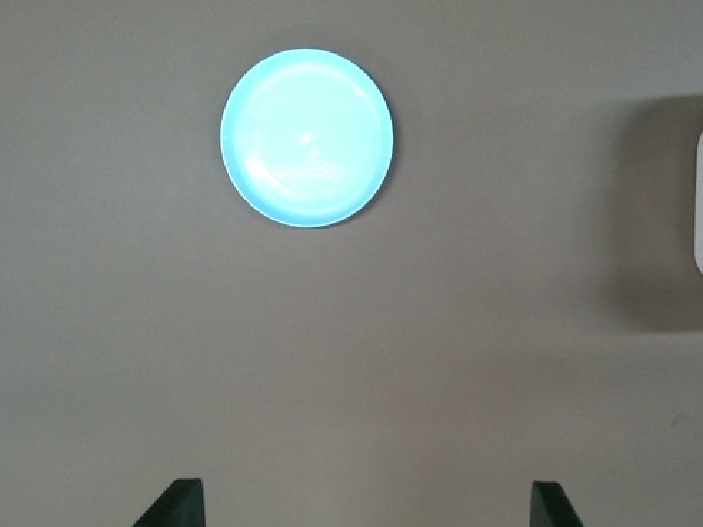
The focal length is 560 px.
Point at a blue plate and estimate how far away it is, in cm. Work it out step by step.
Pixel: (306, 132)
Edges: (306, 49), (306, 226)
Apparent span = 226 - 49 = 177 px
Actual span ≈ 18.5 cm
Distance = focal length × actual span / apparent span = 560 × 18.5 / 177 = 58.5 cm
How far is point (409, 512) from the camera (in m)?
0.671
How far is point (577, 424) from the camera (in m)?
0.648
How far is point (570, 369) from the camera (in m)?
0.638
